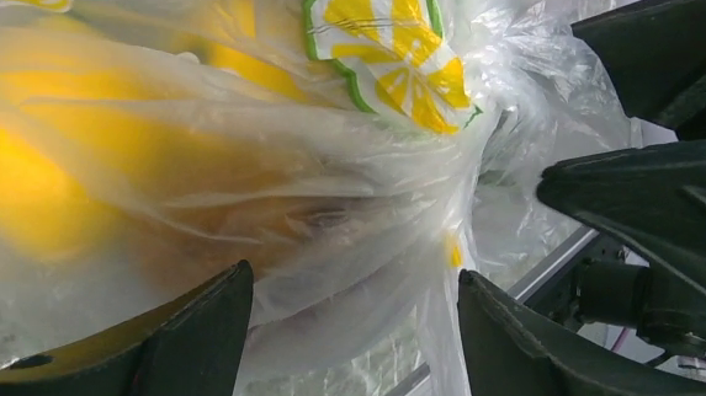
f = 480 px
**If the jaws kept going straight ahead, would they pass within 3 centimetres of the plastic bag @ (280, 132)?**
no

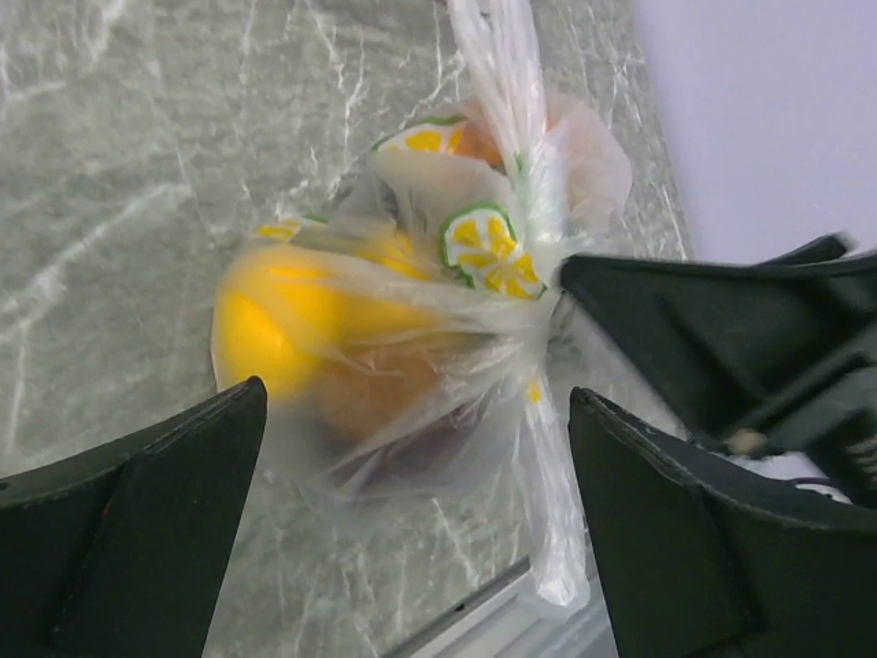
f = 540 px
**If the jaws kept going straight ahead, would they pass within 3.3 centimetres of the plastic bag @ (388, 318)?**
no

